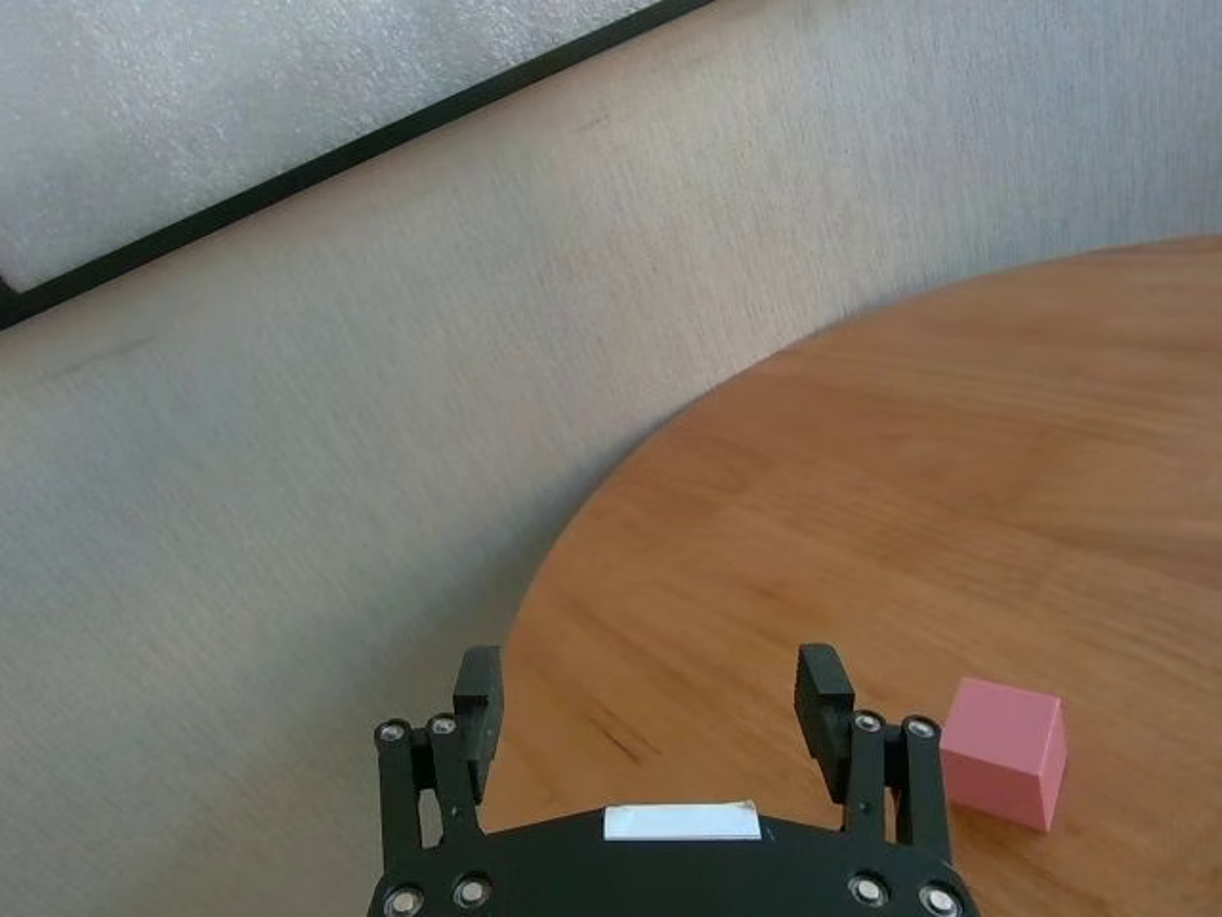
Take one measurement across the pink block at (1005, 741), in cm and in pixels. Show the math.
Real span ≈ 4.3 cm
Edges: (989, 815), (1017, 688)
Span in pixels = √((1017 - 989)² + (815 - 688)²) = 130 px
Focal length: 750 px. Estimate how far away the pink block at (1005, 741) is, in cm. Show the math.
Depth = focal length × real span / span in pixels = 750 × 4.3 / 130 = 24.8 cm
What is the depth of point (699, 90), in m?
0.481
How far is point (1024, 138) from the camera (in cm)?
58.4
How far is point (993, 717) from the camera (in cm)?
24.1
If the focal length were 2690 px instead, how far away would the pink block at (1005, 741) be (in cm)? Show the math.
Depth = focal length × real span / span in pixels = 2690 × 4.3 / 130 = 89.0 cm
